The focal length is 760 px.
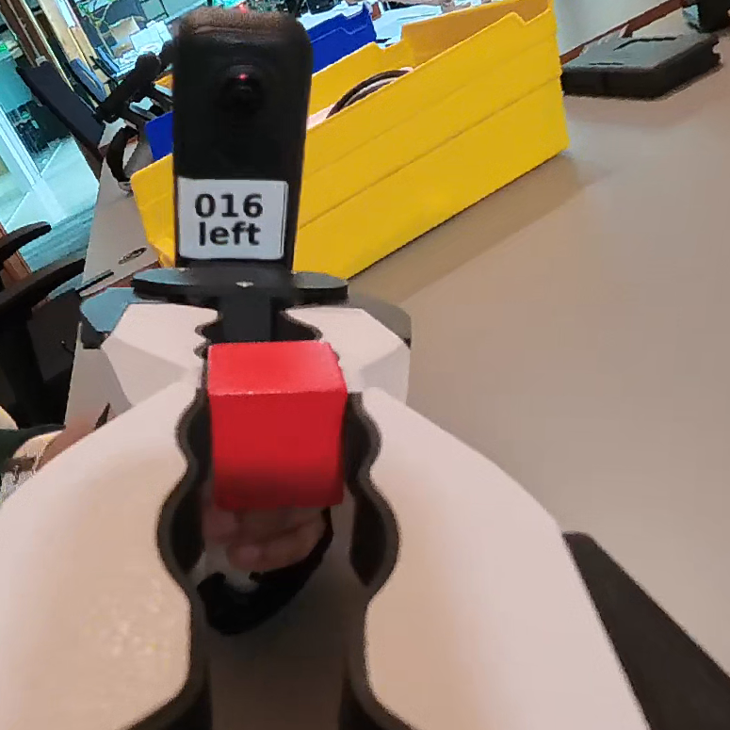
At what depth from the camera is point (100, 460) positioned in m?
0.102

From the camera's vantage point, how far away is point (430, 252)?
52.2cm

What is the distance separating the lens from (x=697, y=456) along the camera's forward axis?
0.273 m

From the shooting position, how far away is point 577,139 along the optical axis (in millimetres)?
598

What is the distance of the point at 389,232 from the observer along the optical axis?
0.536 meters
